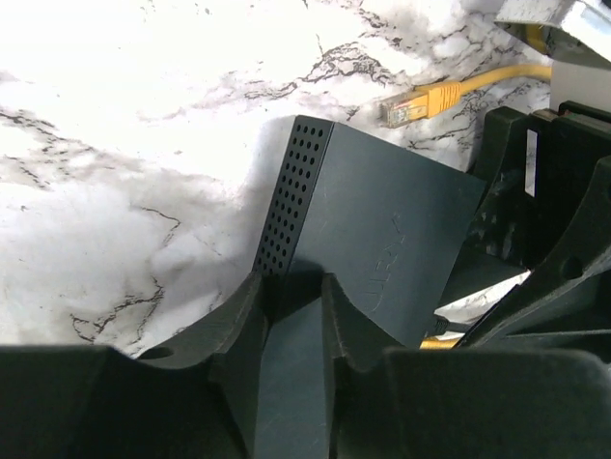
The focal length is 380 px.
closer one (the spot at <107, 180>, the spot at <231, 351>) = The spot at <231, 351>.
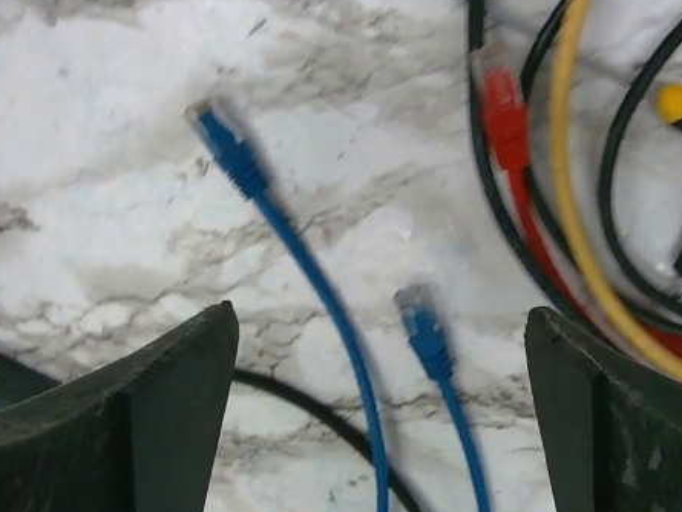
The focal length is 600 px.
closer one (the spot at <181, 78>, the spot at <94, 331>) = The spot at <181, 78>.
